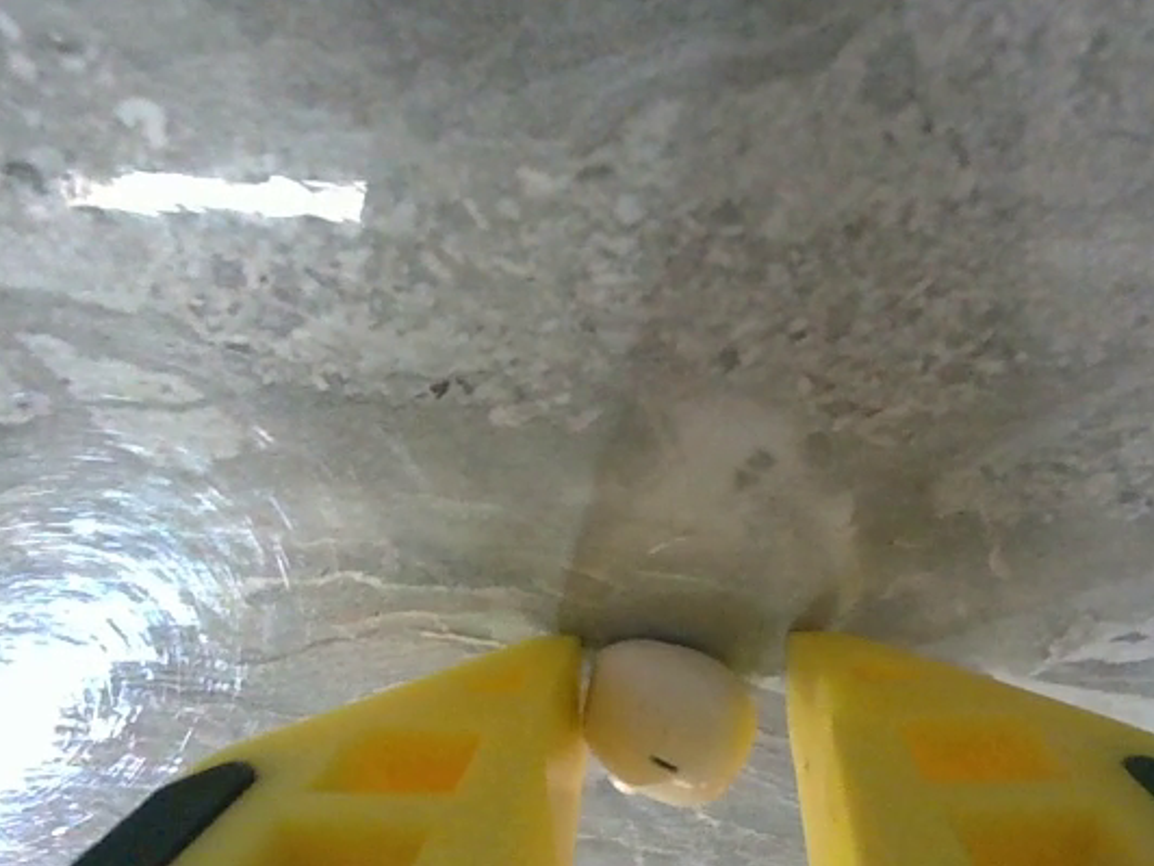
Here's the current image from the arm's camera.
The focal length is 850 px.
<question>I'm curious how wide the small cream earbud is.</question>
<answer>18 millimeters</answer>
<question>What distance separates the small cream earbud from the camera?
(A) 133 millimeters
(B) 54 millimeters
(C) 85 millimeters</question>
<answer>(C)</answer>
